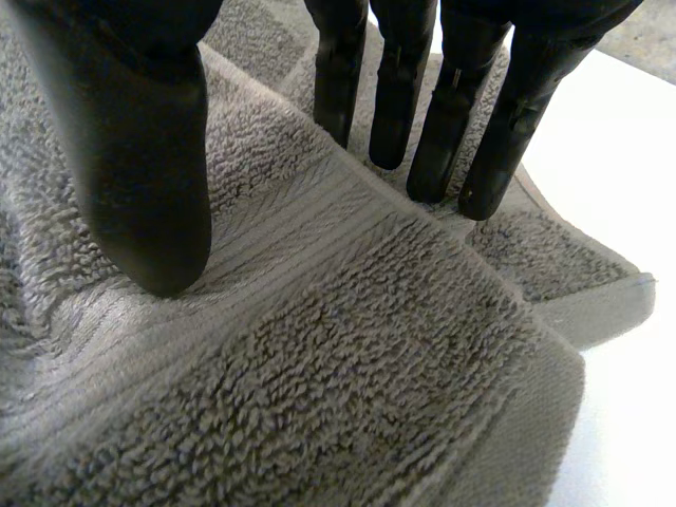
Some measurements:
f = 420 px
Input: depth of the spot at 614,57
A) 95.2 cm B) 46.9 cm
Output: B) 46.9 cm
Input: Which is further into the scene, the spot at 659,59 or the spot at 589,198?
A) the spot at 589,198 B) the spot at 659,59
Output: B) the spot at 659,59
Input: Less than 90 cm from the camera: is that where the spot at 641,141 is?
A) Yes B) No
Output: A) Yes
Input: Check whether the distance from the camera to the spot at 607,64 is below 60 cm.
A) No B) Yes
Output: B) Yes
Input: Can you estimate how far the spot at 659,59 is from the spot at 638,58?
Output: 1.9 cm
